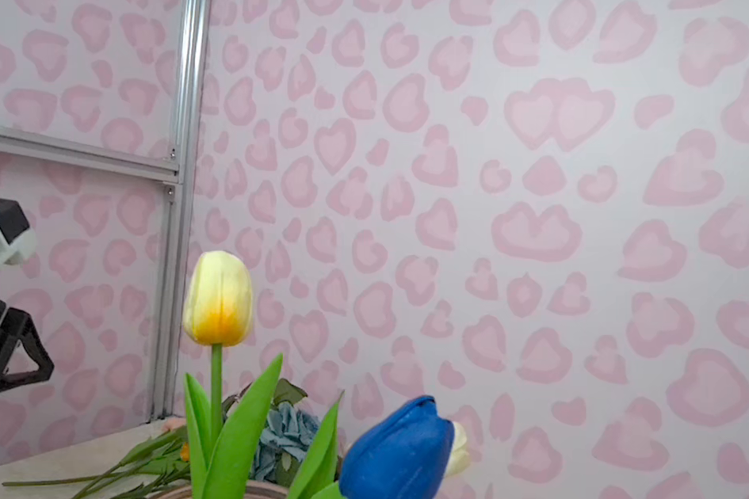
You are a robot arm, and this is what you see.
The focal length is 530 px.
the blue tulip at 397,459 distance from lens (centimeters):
17
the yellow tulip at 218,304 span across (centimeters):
3
